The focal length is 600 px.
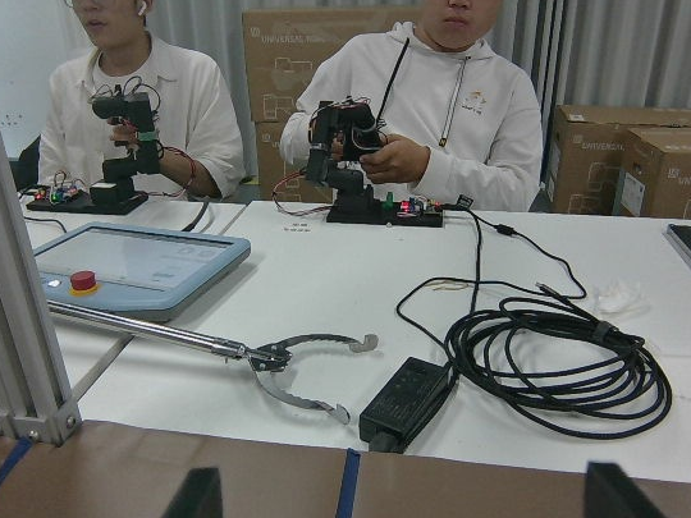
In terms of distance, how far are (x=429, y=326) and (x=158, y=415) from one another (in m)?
0.325

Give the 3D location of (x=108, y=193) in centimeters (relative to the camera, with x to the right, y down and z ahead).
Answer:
(-42.1, -11.6, 106.6)

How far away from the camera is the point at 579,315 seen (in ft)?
2.356

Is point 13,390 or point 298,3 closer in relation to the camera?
point 13,390

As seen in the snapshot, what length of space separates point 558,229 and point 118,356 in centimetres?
69.5

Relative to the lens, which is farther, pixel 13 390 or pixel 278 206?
pixel 278 206

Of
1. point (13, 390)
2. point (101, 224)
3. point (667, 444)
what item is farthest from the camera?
point (101, 224)

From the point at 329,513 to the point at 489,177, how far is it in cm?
98.0

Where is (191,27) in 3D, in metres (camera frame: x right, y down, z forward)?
(-0.794, -1.195, 3.092)

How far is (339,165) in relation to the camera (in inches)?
42.53

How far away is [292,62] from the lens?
106.05 inches

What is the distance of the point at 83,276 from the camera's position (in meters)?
0.732

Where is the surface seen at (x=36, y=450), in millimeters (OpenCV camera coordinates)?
(-224, 139, 433)

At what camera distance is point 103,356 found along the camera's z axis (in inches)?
26.66

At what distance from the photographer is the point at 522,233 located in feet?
3.167

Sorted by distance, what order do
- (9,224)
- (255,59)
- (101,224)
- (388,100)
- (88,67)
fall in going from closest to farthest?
(9,224) → (101,224) → (388,100) → (88,67) → (255,59)

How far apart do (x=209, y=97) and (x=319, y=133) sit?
513 millimetres

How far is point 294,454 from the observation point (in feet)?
1.413

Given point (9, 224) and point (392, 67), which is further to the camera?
point (392, 67)

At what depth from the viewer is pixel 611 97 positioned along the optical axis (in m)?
2.991

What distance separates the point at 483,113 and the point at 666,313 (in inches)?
27.23

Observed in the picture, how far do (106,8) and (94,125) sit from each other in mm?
265

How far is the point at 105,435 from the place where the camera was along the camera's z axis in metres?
0.449
